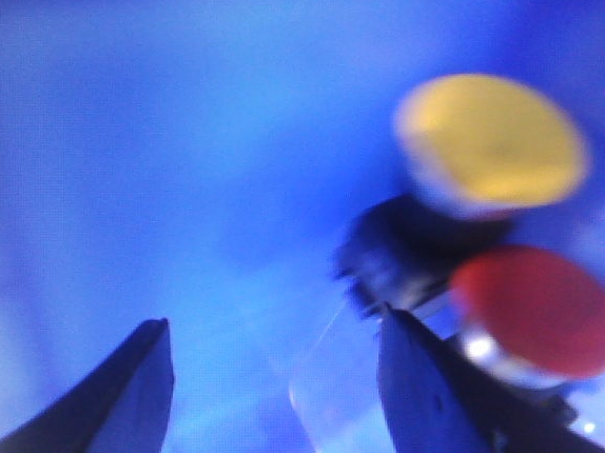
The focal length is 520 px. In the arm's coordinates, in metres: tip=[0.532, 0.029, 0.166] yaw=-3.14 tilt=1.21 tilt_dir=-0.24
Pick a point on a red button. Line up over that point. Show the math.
Red button: at (540, 306)
Where the gripper would land: (470, 321)
Error right in the image ≈ 0.009 m
Error up in the image ≈ 0.005 m
Image right, in the arm's axes = (cos(yaw), sin(yaw)) = (cos(-3.14), sin(-3.14)) = (-1.000, -0.002)
Image up, in the arm's axes = (-sin(yaw), cos(yaw)) = (0.002, -1.000)
Move = error right × image right + error up × image up = 0.009 × (-1.000, -0.002) + 0.005 × (0.002, -1.000) = (-0.009, -0.005) m
Target = tip + move = (0.532, 0.029) + (-0.009, -0.005) = (0.523, 0.024) m
Distance to move = √((-0.009)² + (-0.005)²) = 0.010 m
Lined up to begin with (within 0.02 m)? 0.010 < 0.02, so yes
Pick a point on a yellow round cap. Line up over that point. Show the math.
Yellow round cap: at (510, 150)
Where the gripper would land: (470, 321)
Error right in the image ≈ 0.000 m
Error up in the image ≈ 0.043 m
Image right, in the arm's axes = (cos(yaw), sin(yaw)) = (cos(-3.14), sin(-3.14)) = (-1.000, -0.002)
Image up, in the arm's axes = (-sin(yaw), cos(yaw)) = (0.002, -1.000)
Move = error right × image right + error up × image up = 0.000 × (-1.000, -0.002) + 0.043 × (0.002, -1.000) = (0.000, -0.043) m
Target = tip + move = (0.532, 0.029) + (0.000, -0.043) = (0.532, -0.014) m
Distance to move = √(0.000² + (-0.043)²) = 0.043 m
Lined up to begin with (within 0.02 m)? 0.043 ≥ 0.02, so no
